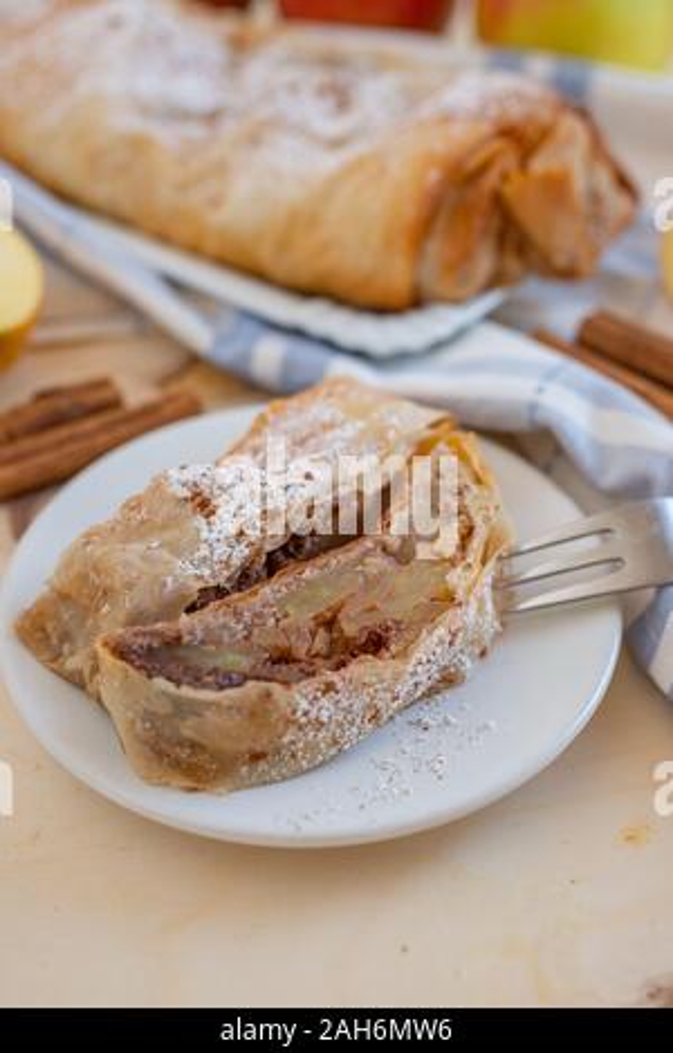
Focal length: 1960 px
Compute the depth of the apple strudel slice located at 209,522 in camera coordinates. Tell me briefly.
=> Along the camera's viewing axis, the apple strudel slice located at 209,522 is 533 millimeters out.
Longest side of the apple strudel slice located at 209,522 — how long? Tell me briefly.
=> Measured along its longest side, the apple strudel slice located at 209,522 is about 122 millimeters.
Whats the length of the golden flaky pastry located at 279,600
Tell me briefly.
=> The actual length of the golden flaky pastry located at 279,600 is close to 121 millimeters.
